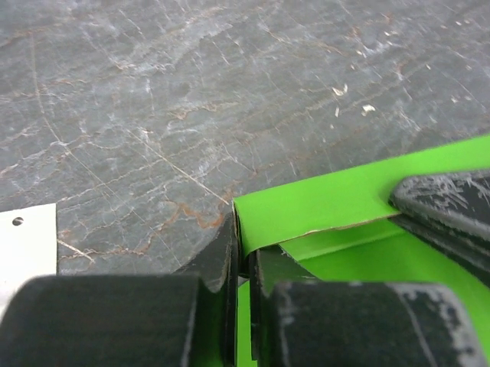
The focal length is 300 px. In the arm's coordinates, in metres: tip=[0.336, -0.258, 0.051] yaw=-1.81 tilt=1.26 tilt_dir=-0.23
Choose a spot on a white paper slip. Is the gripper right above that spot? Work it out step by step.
White paper slip: pixel (27, 229)
Where the gripper would land: (245, 223)
Offset right in the picture ~ -0.138 m
Offset up in the picture ~ 0.008 m
Picture right, in the arm's axes = (cos(yaw), sin(yaw)) = (cos(-1.81), sin(-1.81)) = (-0.237, -0.972)
Picture up, in the arm's axes = (-sin(yaw), cos(yaw)) = (0.972, -0.237)
Move = offset right * picture right + offset up * picture up = -0.138 * (-0.237, -0.972) + 0.008 * (0.972, -0.237) = (0.040, 0.132) m
Goal = tip + move = (0.336, -0.258) + (0.040, 0.132) = (0.376, -0.126) m
Distance to move = sqrt(0.040**2 + 0.132**2) = 0.138 m
Lined up (within 0.02 m)? 0.138 >= 0.02, so no
